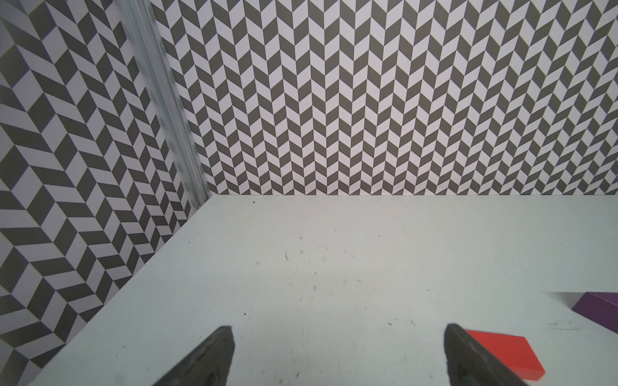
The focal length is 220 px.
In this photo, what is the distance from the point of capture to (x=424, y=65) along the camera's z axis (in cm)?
38.5

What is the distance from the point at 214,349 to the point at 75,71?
0.391 meters

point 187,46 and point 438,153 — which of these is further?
point 438,153

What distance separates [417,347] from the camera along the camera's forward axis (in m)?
0.206

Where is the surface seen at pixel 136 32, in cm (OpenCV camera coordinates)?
(-29.3, -25.1, 34.1)

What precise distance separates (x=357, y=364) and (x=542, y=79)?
0.543 m

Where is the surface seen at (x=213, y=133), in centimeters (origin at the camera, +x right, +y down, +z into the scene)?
(-22.1, -13.0, 44.0)

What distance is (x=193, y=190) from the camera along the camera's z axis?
0.463 metres

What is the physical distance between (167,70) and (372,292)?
1.546 feet

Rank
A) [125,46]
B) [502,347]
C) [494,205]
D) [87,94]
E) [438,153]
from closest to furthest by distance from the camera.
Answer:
1. [502,347]
2. [87,94]
3. [125,46]
4. [494,205]
5. [438,153]

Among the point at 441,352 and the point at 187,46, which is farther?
the point at 187,46

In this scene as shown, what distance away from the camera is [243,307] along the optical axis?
244 mm

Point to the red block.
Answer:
[501,354]

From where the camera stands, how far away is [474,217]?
383mm

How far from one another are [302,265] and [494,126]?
0.456 metres

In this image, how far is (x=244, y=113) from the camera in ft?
1.383

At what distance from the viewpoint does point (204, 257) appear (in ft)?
1.032

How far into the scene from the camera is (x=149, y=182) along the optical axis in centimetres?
37.7
